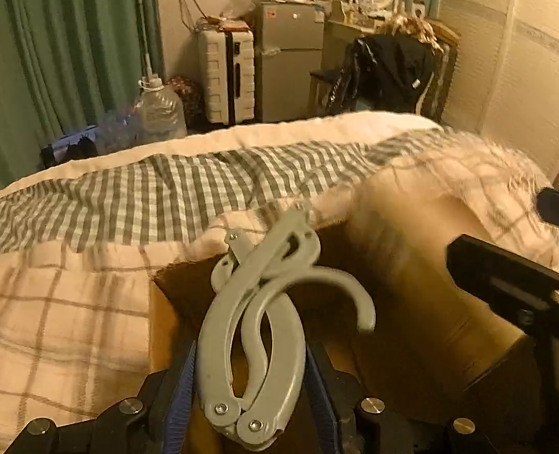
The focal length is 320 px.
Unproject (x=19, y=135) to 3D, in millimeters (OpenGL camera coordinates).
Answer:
(-1435, 584, -1292)

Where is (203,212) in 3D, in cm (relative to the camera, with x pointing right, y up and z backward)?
(-8.4, 1.7, -34.5)

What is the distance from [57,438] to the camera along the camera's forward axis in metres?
0.053

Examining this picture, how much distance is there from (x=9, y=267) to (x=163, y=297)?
19.4cm

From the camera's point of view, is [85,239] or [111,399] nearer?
[111,399]

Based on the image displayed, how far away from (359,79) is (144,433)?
1408 millimetres

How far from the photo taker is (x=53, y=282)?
22.5 cm

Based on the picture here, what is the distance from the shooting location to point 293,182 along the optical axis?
0.375m

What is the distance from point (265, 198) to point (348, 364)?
196 millimetres

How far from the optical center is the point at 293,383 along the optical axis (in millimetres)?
97

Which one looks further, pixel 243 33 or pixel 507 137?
pixel 507 137

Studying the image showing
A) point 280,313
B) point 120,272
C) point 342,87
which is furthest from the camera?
point 342,87

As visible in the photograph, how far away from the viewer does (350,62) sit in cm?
122.2

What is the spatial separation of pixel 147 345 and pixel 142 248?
10.1 centimetres

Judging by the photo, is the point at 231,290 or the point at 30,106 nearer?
the point at 231,290

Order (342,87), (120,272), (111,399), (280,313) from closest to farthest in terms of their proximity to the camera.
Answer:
(280,313)
(111,399)
(120,272)
(342,87)

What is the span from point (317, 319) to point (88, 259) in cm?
21.6

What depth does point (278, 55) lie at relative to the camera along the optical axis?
65.83 inches

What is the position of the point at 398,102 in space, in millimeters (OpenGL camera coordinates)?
(511, 542, -1221)

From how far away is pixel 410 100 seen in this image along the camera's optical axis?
120.7 cm

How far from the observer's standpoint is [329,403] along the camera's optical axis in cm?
7.8

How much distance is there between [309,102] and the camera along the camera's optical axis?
169.7cm

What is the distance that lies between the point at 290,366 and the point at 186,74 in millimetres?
2189
